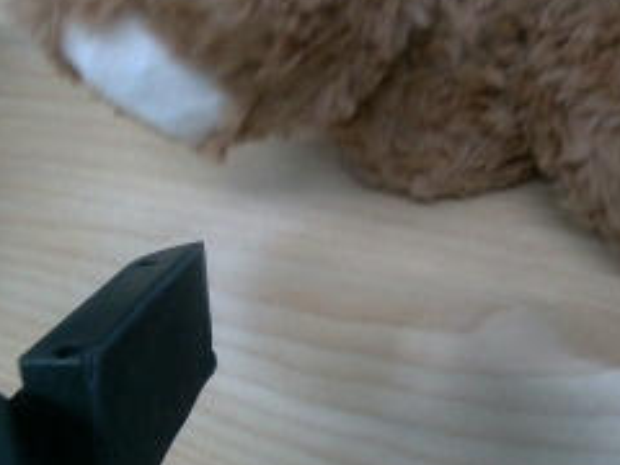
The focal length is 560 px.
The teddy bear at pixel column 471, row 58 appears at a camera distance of 0.166 m.
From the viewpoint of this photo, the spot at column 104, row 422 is 0.066 m away.
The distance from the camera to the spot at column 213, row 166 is 0.255 m.
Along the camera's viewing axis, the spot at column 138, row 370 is 0.073 m out.
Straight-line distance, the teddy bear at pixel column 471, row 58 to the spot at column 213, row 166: 0.129 m.
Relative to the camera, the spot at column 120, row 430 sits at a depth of 0.069 m.
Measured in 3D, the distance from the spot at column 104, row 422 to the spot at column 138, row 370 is 0.009 m.
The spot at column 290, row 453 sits 0.175 m from the camera.
